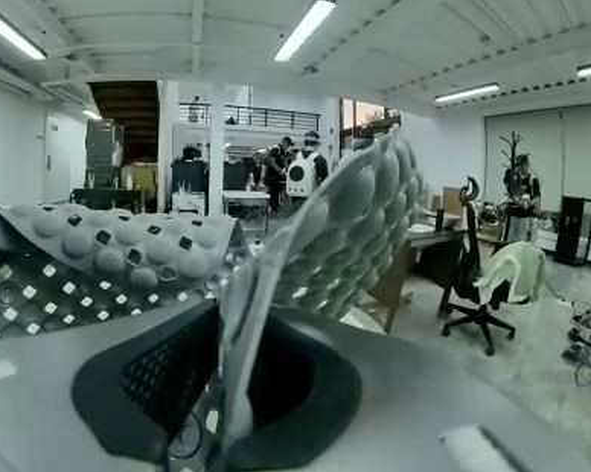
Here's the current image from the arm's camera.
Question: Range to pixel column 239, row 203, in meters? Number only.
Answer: 3.29

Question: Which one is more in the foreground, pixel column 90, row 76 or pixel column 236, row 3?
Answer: pixel column 236, row 3

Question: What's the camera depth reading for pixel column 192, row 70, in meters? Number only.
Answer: 2.40

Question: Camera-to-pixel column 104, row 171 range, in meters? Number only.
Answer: 2.51

